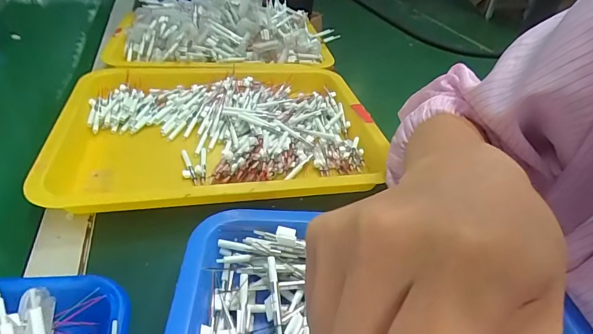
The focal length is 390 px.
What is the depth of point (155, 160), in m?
0.420
